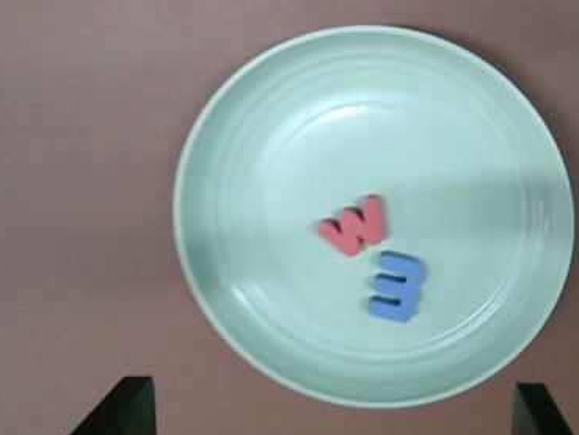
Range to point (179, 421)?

I'd say 398 mm.

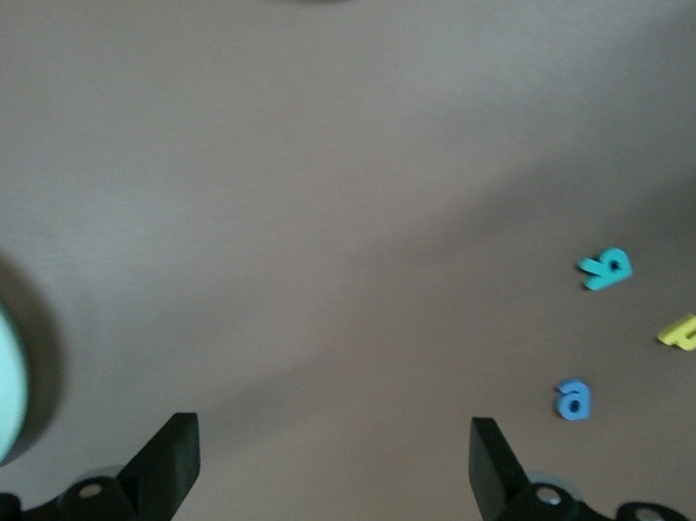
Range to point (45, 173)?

I'd say 321 mm.

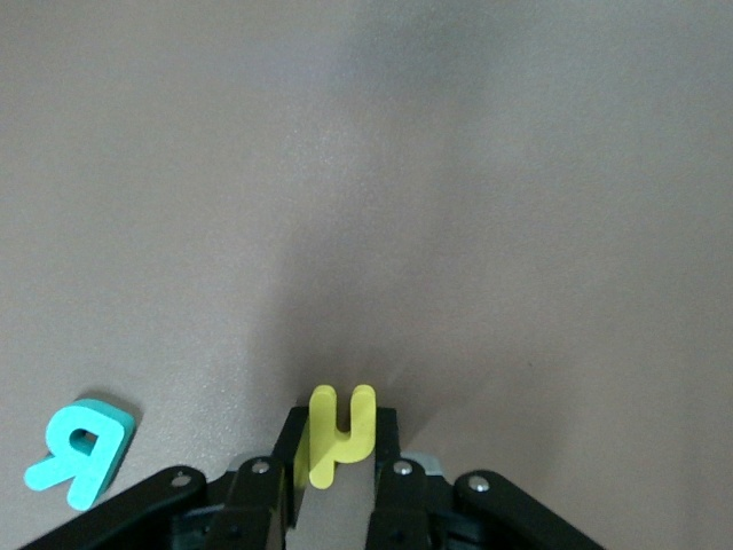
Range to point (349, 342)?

I'd say 156 mm.

